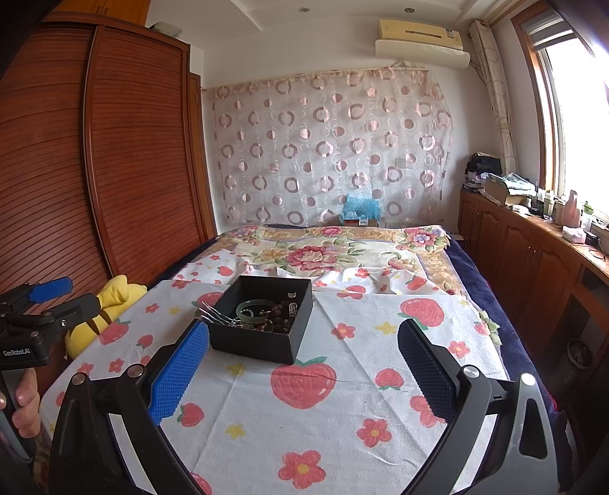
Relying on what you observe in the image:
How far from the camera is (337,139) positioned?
6.132 feet

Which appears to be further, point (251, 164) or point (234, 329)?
point (251, 164)

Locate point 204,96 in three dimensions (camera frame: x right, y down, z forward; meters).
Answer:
(-1.025, -1.658, 1.860)

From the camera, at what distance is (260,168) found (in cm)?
209.9

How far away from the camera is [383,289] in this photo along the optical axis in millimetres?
845

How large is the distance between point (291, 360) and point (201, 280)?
78.7 centimetres

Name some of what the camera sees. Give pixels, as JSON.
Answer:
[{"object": "bangle", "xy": [256, 310]}]

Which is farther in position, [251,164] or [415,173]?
[251,164]

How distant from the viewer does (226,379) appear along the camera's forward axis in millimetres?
260

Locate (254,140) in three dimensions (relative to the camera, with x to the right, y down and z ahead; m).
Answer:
(-0.462, -1.096, 1.993)

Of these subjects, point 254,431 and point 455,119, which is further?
point 455,119

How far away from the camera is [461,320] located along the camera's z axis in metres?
0.306

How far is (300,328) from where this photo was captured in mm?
311

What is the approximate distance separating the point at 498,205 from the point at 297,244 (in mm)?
1427

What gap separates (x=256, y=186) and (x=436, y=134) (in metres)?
1.763

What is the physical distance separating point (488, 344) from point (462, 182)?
6.843ft

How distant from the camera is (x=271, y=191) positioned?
2.177 metres

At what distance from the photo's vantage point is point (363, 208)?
2.021m
